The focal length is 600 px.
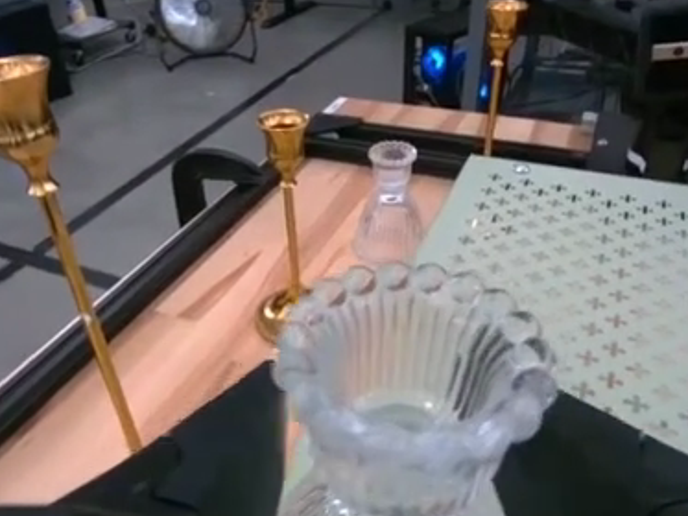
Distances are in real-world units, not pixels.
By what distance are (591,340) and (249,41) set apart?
4324 millimetres

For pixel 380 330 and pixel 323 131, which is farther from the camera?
pixel 323 131

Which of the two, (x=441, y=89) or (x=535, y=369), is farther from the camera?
(x=441, y=89)

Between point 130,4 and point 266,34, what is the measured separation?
1259 millimetres

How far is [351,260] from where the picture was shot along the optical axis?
1.805ft

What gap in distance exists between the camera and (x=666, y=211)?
0.315 m

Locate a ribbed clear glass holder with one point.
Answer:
(406, 393)

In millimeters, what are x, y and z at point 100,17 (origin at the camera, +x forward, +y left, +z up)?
(4382, 1778, 1754)

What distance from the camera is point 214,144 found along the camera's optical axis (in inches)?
110.69

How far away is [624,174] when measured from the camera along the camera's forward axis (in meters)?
0.599

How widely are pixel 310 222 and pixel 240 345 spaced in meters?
0.182

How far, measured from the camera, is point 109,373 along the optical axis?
0.948ft

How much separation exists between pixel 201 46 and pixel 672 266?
11.887 ft

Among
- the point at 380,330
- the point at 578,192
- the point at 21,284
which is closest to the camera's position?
the point at 380,330

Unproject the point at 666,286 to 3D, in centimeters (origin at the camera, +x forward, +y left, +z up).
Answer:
(26.0, -14.0, -1.3)

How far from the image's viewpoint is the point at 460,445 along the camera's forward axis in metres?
0.076

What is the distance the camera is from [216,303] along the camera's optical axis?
1.666 feet

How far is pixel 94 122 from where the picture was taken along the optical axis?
3123mm
